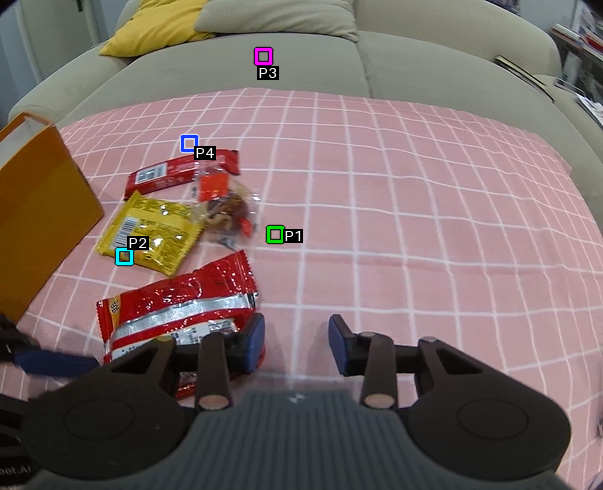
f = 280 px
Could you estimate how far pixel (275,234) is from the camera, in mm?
216 mm
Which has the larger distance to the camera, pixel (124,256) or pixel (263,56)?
pixel (263,56)
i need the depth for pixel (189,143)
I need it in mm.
289 mm
